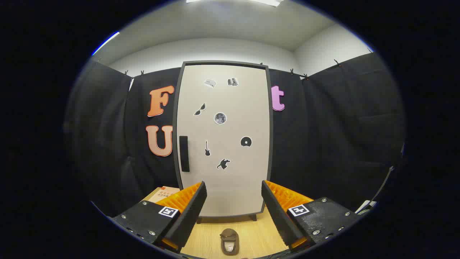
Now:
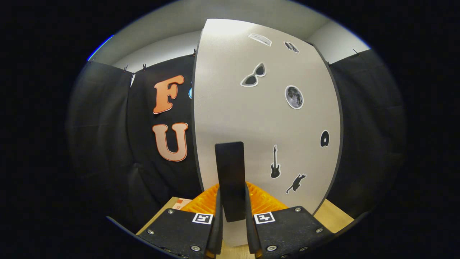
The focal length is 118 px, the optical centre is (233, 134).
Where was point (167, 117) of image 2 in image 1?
[158, 120]
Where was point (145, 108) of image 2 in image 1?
[141, 111]
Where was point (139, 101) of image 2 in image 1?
[136, 105]
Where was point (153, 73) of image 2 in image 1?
[150, 80]
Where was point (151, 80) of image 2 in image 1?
[147, 86]
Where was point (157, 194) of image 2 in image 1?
[144, 184]
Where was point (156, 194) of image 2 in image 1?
[143, 183]
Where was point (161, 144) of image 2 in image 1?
[152, 141]
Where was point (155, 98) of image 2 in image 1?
[150, 103]
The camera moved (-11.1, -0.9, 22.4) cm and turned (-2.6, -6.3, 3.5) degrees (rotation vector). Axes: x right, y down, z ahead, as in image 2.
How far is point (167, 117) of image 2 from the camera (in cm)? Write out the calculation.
Same point in image 1: (158, 120)
Lens distortion: too large to triangulate
Estimated depth ≈ 74.4 cm
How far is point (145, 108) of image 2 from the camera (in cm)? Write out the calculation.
Same point in image 1: (141, 111)
Lens distortion: too large to triangulate
Estimated depth ≈ 74.1 cm
